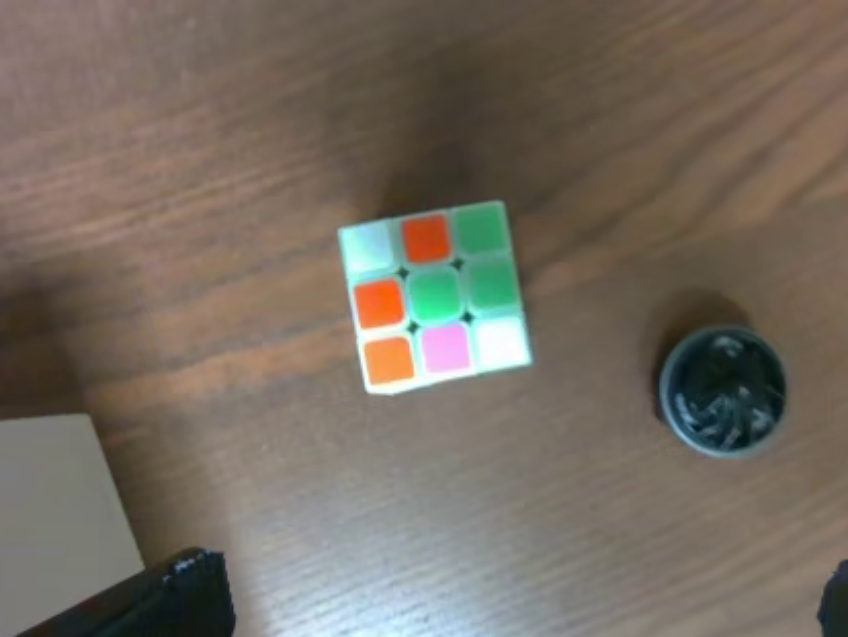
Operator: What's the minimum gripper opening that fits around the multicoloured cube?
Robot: Around 5.5 cm
